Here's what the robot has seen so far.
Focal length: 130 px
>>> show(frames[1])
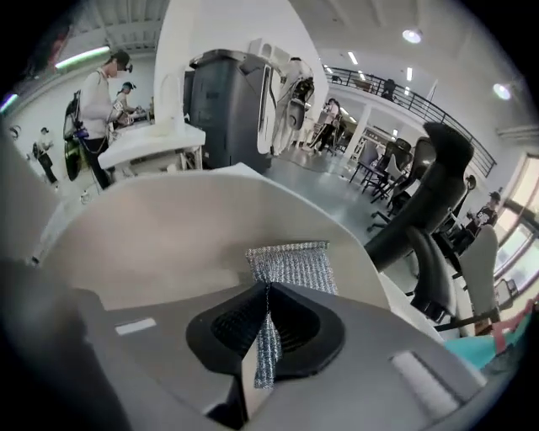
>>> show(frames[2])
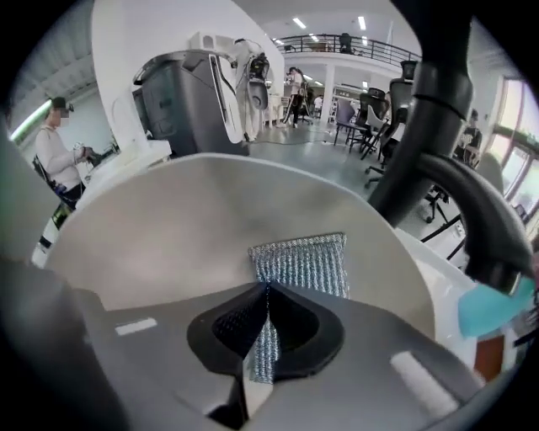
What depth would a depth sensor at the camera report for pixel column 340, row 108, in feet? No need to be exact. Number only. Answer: 5
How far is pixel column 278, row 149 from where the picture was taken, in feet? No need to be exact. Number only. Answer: 5
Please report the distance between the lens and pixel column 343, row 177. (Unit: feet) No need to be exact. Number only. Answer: 4
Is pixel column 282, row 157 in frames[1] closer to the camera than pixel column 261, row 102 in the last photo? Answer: No
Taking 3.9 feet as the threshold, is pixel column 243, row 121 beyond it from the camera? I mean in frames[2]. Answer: Yes
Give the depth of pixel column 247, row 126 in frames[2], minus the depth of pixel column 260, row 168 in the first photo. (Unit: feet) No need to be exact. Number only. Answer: 1
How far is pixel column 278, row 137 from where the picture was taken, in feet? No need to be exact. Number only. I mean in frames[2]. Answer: 7
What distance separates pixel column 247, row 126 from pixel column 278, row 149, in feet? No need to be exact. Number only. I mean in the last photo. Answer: 2
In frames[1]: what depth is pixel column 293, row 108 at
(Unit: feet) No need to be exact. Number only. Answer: 5
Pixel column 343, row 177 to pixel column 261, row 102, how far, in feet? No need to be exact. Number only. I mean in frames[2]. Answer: 5
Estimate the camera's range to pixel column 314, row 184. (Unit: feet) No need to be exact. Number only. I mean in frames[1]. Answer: 5
